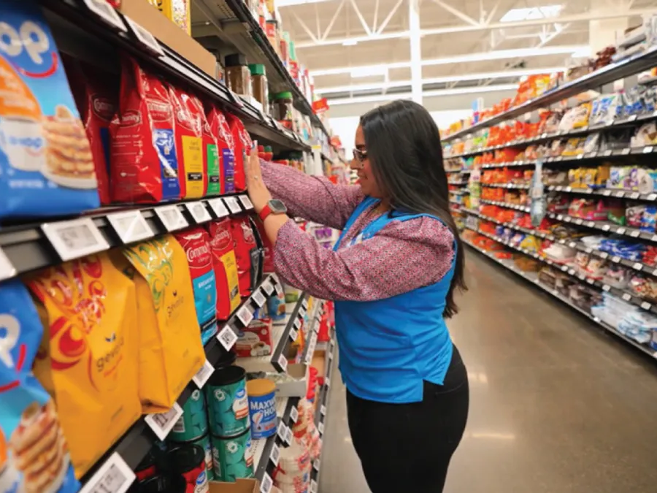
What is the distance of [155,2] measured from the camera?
43.1 inches

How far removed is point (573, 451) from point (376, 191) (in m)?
2.18

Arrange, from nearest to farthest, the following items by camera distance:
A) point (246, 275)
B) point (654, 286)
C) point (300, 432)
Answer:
1. point (246, 275)
2. point (300, 432)
3. point (654, 286)

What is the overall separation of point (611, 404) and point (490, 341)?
50.3 inches

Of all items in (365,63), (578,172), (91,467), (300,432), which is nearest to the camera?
(91,467)

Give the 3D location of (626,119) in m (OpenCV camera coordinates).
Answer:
(2.44, -1.04, 3.77)

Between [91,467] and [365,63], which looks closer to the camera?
[91,467]

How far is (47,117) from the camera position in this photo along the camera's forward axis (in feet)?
1.96

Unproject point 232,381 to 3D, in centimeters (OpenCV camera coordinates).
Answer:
(-30, 42, 138)

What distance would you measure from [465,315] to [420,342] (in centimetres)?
389

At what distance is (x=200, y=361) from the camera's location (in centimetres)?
97

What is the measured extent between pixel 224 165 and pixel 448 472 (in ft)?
6.99

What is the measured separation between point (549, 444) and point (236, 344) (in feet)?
6.68

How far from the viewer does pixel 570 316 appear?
4.90m

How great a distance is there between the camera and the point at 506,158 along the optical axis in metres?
6.82

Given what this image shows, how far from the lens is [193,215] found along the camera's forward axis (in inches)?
39.0

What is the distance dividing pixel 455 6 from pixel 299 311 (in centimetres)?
1132

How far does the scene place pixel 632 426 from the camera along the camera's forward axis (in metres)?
2.82

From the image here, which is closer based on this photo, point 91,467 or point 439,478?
point 91,467

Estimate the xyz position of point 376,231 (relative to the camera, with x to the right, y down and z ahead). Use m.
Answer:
(0.14, -0.04, 1.34)

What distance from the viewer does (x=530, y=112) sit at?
256 inches

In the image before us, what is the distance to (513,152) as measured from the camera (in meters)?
6.74

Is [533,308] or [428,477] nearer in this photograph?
[428,477]
